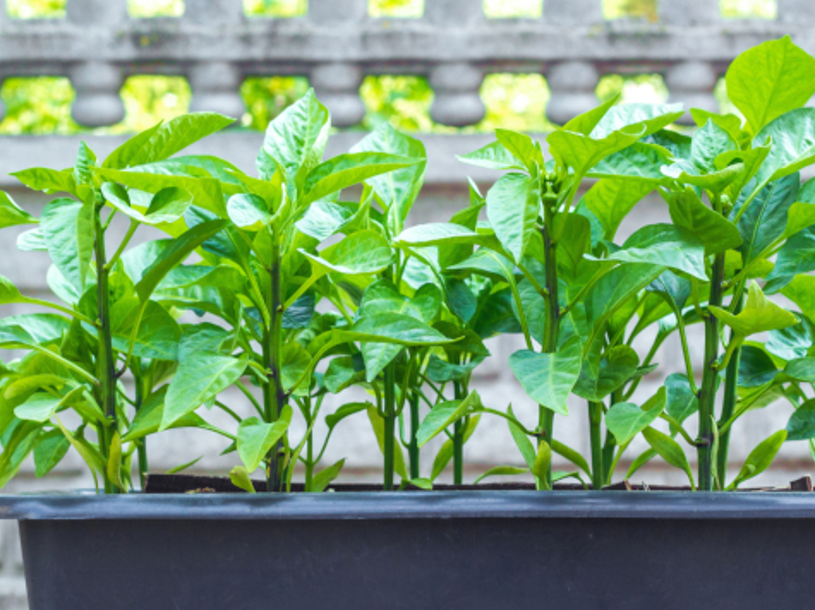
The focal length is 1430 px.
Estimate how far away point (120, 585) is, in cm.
79.7
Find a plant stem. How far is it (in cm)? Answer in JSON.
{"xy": [551, 310], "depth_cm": 83.0}
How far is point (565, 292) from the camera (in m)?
0.843
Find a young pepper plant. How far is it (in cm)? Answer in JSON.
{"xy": [759, 220], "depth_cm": 83.0}
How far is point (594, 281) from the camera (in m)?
0.818
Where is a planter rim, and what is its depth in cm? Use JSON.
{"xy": [507, 506], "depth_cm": 78.0}
